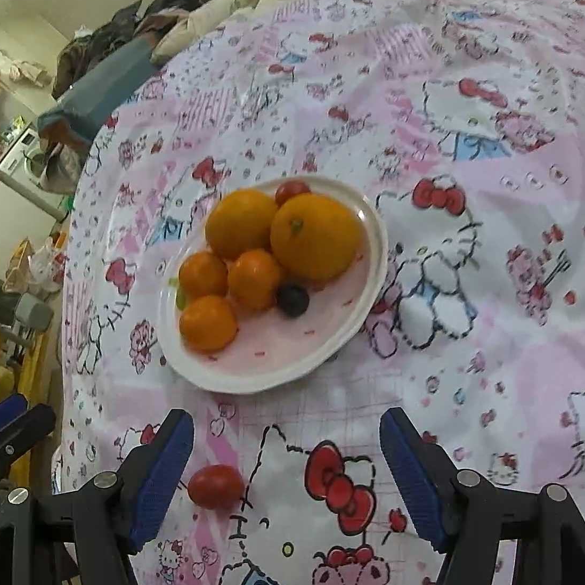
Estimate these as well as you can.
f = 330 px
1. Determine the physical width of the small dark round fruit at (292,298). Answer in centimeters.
about 2.3 cm
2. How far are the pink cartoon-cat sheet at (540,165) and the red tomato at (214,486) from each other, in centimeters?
about 33.0 cm
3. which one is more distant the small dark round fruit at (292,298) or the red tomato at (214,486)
the small dark round fruit
